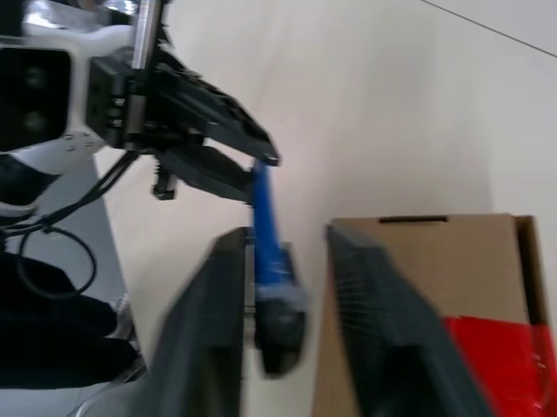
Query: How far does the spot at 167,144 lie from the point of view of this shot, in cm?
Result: roughly 17.0 cm
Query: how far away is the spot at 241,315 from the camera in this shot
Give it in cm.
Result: roughly 6.5 cm
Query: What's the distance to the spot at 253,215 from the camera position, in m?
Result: roughly 0.115 m
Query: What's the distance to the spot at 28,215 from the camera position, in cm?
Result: roughly 27.9 cm
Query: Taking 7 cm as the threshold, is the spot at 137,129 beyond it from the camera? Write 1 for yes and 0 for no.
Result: 1
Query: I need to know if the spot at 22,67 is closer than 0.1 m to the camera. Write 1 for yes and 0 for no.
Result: 0
